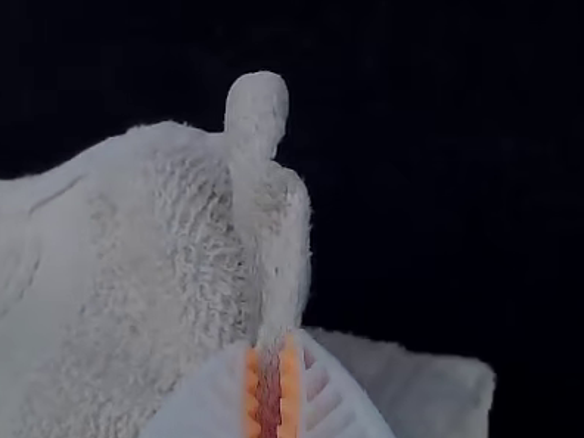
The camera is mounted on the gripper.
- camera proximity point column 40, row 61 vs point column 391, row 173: point column 391, row 173
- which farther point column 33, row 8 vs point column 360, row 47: point column 33, row 8
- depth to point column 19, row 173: 26.6cm
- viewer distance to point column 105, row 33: 27.1cm
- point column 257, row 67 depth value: 24.3cm
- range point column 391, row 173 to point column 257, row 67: 5.6cm
